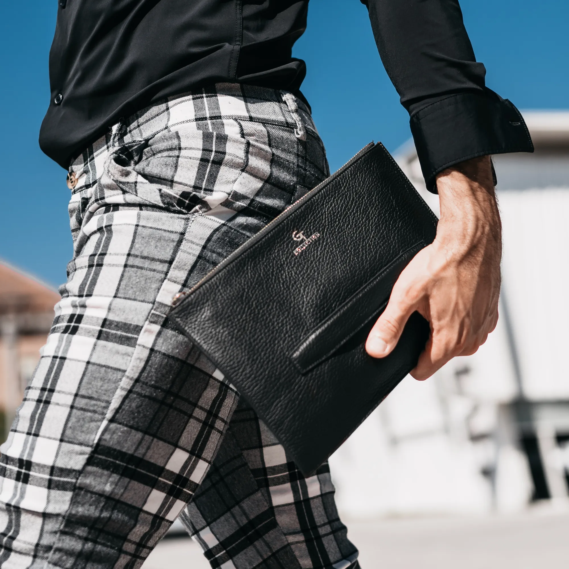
(1) At what distance from the camera does the black leather clutch bag seen at [315, 305] appear? A rough figure will do.
Solution: ~38 in
(2) At what distance from the camera does the shirt cuff seen at [465, 130] appear? A rough figure will do.
Solution: ~40 in
(3) At what distance from the camera does the point at [86, 39] appear? A rough figure will do.
Solution: ~43 in
(4) At what distance from the camera does the belt loop seen at [295, 114] appear? A rough figure will do.
Solution: ~42 in
(5) At what distance from the camera does the point at [248, 205] appear? A rough figure will do.
Solution: ~40 in
(6) At what distance from the camera does the point at [331, 243] appear? A rough figure will do.
Solution: ~39 in
(7) What is the distance between the shirt cuff seen at [465, 130] and the point at [286, 279], measured point to point? A rough figure will do.
Solution: ~9 in
(8) Depth to the point at [286, 279], please. A rough figure will do.
Solution: ~38 in
